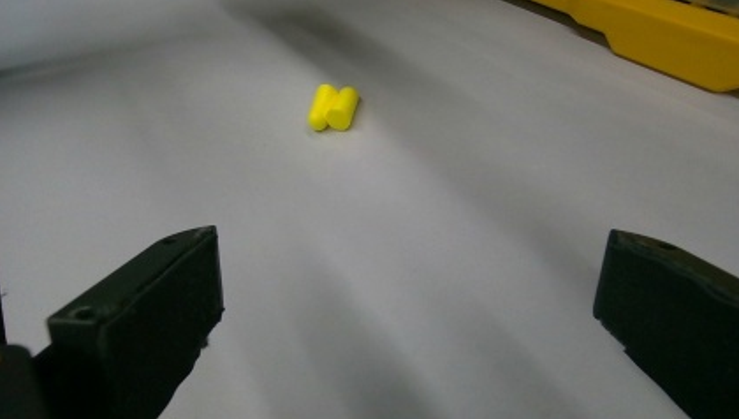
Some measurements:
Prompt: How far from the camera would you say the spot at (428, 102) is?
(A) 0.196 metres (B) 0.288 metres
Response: A

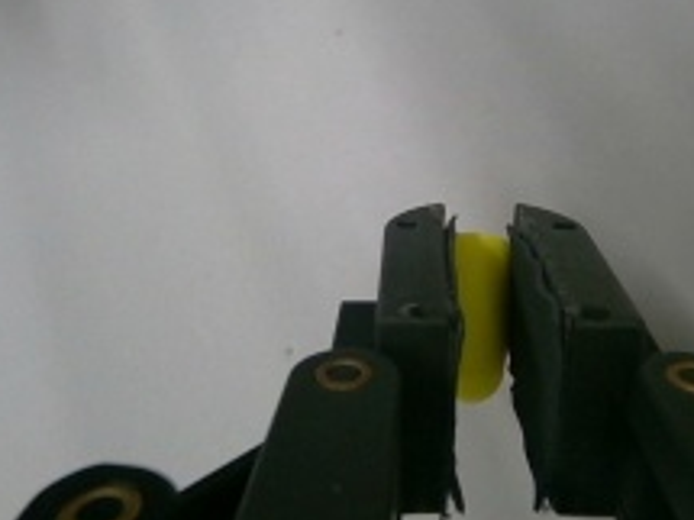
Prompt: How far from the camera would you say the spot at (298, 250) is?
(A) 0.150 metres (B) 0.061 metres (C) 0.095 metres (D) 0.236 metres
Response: A

